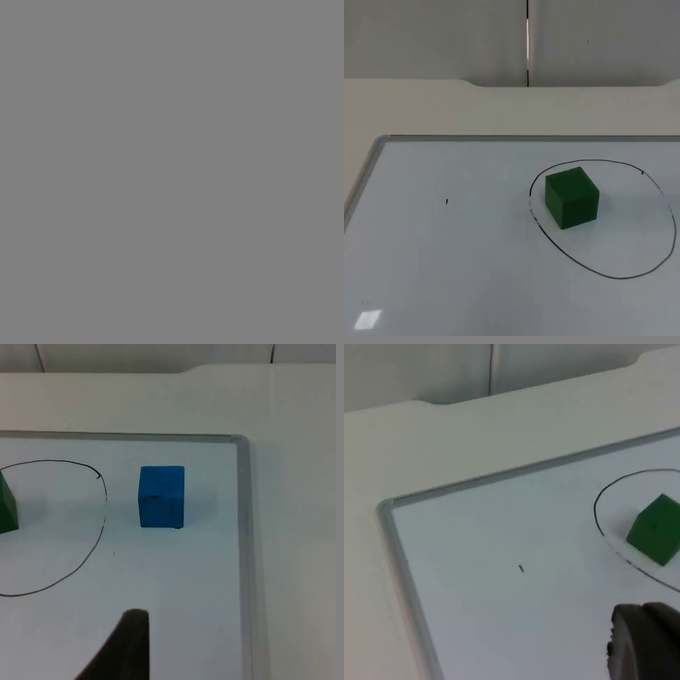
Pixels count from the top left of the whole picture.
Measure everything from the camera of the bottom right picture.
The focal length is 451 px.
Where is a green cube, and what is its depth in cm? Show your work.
Location: (661, 529)
Opposite edges: (644, 554), (679, 503)
Apparent size = √((679 − 644)² + (554 − 503)²) = 62 px
Real size ≈ 6.7 cm
Depth = focal length × real size ÷ apparent size = 451 × 6.7 ÷ 62 = 48.7 cm
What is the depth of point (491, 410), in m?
0.693
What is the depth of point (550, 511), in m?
0.562
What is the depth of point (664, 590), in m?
0.491
